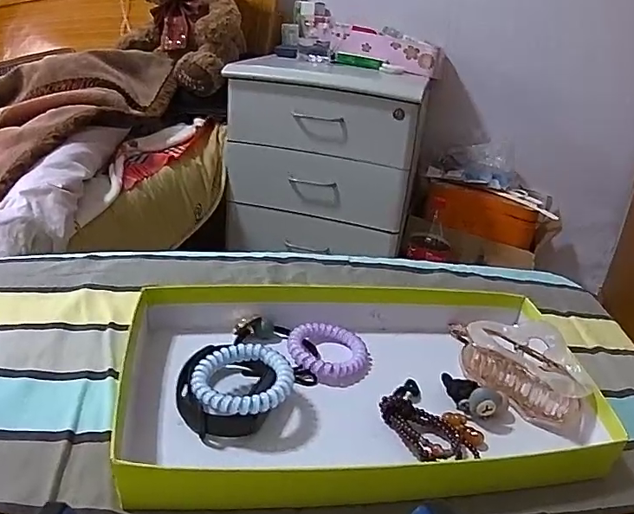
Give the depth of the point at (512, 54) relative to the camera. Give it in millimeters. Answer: 1308 mm
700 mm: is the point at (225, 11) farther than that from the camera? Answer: yes
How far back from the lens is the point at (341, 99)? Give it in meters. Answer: 1.016 m
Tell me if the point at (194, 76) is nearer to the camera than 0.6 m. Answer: no
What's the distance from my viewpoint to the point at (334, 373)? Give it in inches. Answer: 12.1 in
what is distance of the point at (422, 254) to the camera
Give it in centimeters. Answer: 120.4 cm
